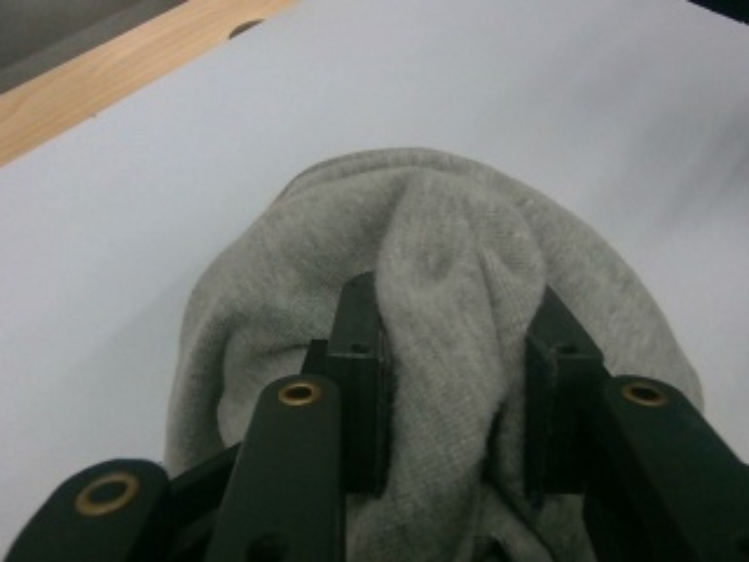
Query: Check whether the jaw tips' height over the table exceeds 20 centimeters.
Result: nope
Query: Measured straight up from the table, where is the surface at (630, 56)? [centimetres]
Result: around 0.0 centimeters
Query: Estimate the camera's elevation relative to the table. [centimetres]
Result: around 23.0 centimeters
